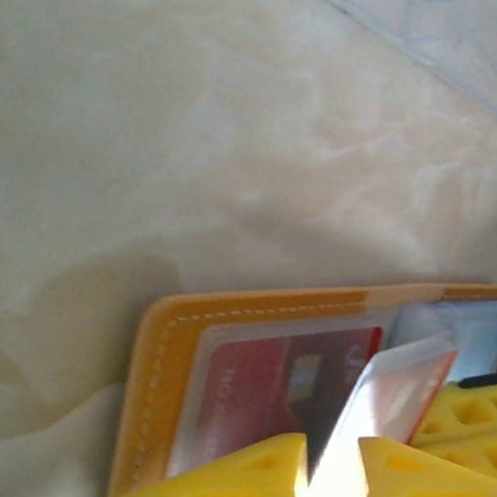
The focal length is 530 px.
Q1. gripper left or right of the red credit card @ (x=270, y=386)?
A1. right

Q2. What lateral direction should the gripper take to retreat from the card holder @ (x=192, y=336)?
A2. right

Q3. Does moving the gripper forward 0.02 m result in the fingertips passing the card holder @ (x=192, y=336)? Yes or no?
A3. yes

